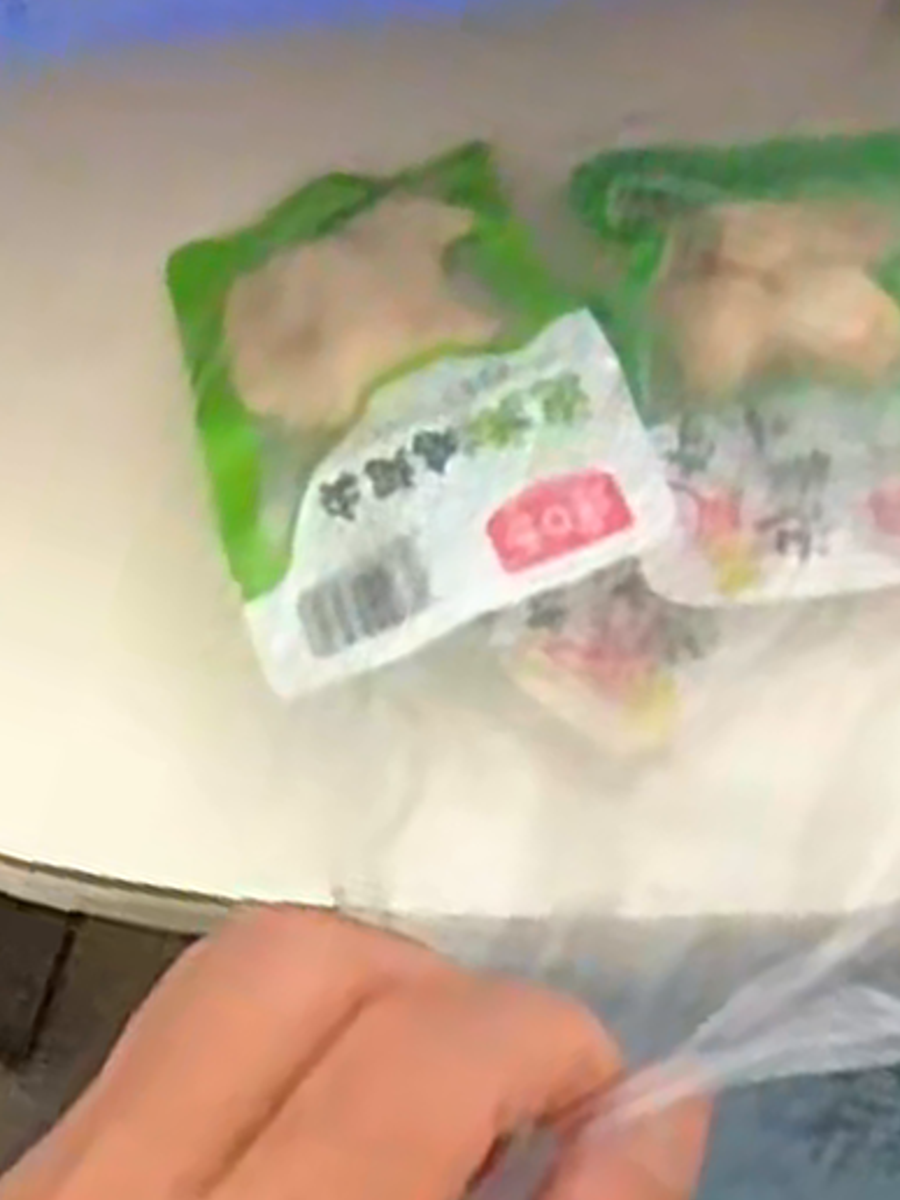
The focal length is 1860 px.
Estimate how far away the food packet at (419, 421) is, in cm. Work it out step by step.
Endpoints: (310, 179), (489, 618)
Actual span ~ 9.7 cm
Apparent span = sqrt((489 - 310)**2 + (618 - 179)**2) = 474 px
Distance from the camera = focal length * actual span / apparent span = 1860 * 9.7 / 474 = 38.1 cm
